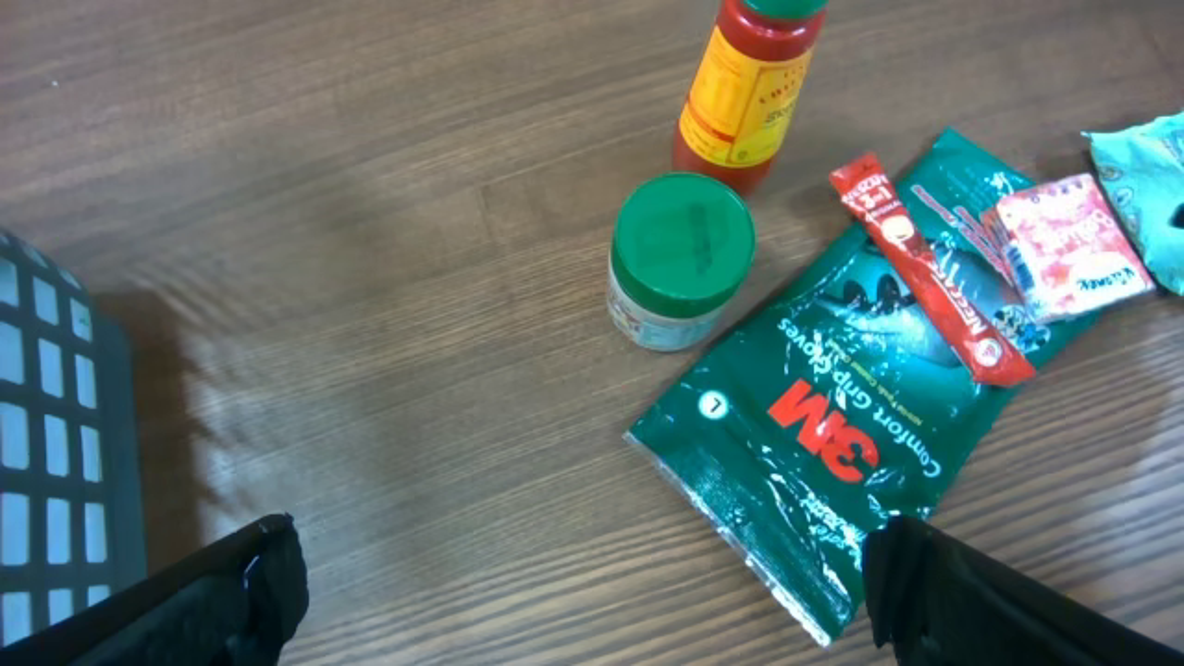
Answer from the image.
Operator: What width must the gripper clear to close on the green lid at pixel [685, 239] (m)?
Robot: I'd say 0.063 m.
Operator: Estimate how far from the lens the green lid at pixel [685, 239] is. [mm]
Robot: Roughly 276 mm.
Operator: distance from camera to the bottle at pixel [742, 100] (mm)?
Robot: It's 288 mm away.
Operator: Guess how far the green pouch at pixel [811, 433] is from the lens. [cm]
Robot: I'd say 31.6 cm.
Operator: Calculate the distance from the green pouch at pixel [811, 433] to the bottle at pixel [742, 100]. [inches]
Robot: About 6.8 in.
